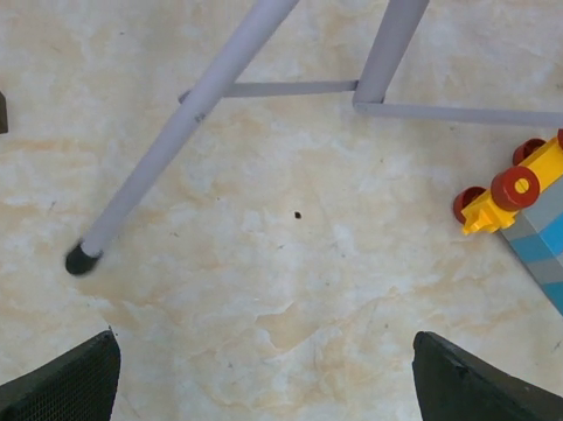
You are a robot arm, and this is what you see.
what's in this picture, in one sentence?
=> A wrist-camera view of a cream marbled floor with grey metal furniture legs, a yellow and red plastic toy on the right, and two dark gripper fingers at the bottom.
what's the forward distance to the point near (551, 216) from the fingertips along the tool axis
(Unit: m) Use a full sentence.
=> The along-axis distance from the fingertips to the point near (551, 216) works out to 0.162 meters.
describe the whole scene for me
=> The camera looks down at a beige, marble-patterned floor with small dark specks on it. Grey tubular legs with crossbars come in from the top, and a yellow and red plastic toy sits at the right edge next to a blue and grey striped surface. Two dark gripper fingers show in the bottom corners with nothing between them.
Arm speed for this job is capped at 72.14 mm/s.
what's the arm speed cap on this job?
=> 72.14 mm/s
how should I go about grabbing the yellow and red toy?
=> Grip the yellow body gently, avoiding the round red parts.
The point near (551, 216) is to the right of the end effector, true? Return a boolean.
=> True
